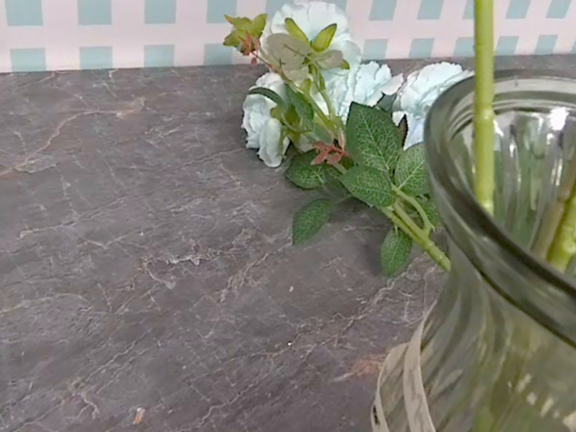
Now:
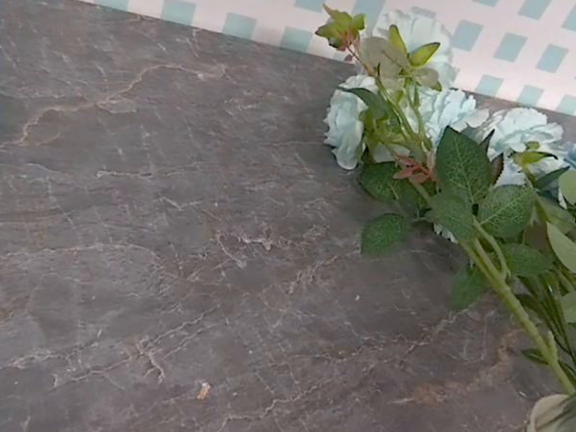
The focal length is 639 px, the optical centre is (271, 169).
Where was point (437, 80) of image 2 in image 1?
[343, 59]
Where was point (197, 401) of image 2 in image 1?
[133, 426]
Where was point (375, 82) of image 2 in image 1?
[280, 77]
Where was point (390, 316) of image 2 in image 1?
[326, 298]
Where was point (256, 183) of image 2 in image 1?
[182, 203]
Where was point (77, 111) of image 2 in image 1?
out of view
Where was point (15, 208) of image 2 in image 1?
out of view
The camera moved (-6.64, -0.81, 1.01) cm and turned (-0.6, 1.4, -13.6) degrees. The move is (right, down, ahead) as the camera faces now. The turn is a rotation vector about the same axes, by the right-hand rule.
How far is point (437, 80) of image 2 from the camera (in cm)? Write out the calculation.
In image 1: (343, 59)
Lens distortion: small, but non-square pixels can throw off triangulation
Depth by eye ≈ 50.1 cm
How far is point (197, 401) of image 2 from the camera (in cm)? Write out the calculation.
In image 1: (133, 426)
Lens distortion: small, but non-square pixels can throw off triangulation
Depth by eye ≈ 30.3 cm
